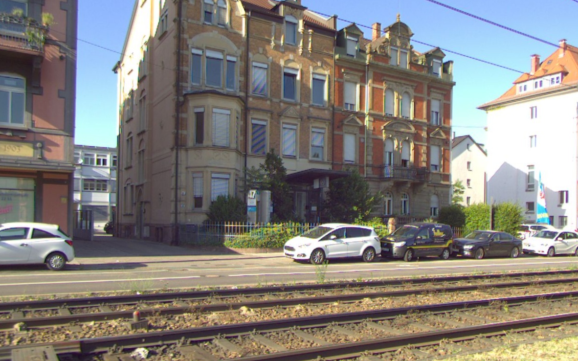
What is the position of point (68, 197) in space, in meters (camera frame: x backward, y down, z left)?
(-19.74, 0.69, 9.16)

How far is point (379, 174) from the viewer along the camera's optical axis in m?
35.7

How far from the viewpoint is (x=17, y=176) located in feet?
61.9

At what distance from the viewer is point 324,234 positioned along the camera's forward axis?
21032mm

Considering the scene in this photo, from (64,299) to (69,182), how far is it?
13129mm

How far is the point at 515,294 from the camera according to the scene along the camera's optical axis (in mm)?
9460

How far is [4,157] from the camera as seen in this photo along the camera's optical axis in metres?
17.6

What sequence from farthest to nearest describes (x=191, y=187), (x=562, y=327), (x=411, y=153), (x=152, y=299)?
(x=411, y=153)
(x=191, y=187)
(x=152, y=299)
(x=562, y=327)

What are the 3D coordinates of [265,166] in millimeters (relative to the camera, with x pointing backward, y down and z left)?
(-27582, -737, 1355)

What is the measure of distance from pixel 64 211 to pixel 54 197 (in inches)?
26.8

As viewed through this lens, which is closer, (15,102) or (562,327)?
(562,327)

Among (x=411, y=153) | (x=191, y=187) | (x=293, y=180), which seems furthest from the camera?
(x=411, y=153)

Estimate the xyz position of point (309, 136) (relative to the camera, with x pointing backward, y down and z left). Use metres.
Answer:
(-33.84, -2.91, -1.42)

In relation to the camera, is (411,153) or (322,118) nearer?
(322,118)

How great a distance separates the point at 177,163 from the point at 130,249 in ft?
25.4

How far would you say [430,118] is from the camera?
40.4 metres

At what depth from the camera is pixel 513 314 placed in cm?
805

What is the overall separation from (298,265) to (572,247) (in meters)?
21.8

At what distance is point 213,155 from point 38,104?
1067 centimetres

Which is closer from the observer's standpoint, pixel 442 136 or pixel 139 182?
pixel 139 182

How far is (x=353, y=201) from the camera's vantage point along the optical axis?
30.6 m

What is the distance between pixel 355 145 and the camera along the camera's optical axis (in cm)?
3584

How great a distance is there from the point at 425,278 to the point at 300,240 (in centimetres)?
906
